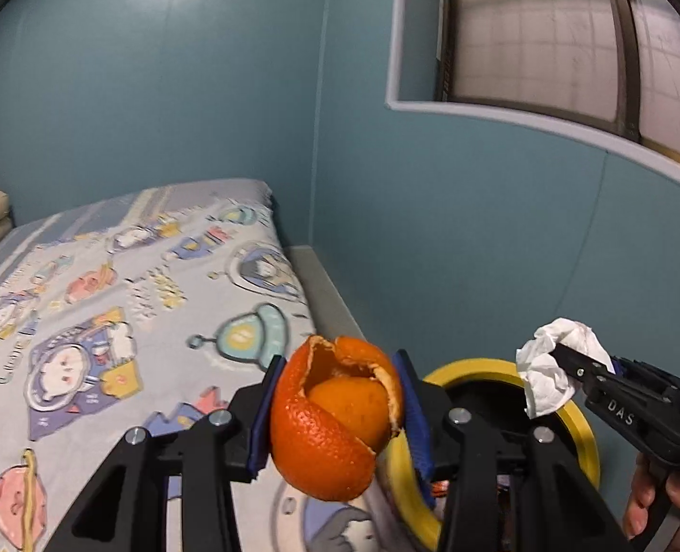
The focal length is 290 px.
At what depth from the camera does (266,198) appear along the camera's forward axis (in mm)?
1308

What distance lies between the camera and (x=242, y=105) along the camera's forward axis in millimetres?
1286

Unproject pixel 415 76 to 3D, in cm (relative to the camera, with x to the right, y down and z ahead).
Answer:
(23.5, -62.7, 73.9)

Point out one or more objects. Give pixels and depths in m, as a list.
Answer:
- orange peel (334, 418): 0.075 m
- bed (100, 299): 0.485 m
- bin (572, 413): 0.258 m
- blue wall (481, 251): 0.534 m

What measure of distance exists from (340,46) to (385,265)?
3.382ft

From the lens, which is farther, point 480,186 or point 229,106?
point 229,106

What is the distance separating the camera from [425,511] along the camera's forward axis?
18.0 cm

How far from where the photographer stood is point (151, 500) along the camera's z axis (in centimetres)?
4.4

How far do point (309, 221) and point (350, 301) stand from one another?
2.302 feet

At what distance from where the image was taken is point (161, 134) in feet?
3.94

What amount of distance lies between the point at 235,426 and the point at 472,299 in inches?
23.17

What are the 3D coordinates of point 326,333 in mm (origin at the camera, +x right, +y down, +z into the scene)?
(-55, 230, 1164)

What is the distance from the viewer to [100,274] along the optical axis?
0.56m

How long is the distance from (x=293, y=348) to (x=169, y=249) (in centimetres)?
48.6

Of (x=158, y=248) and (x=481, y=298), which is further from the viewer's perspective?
(x=158, y=248)

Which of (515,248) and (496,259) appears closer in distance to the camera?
(515,248)

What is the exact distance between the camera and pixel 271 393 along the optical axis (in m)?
0.09

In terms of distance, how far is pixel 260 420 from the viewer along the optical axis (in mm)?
75
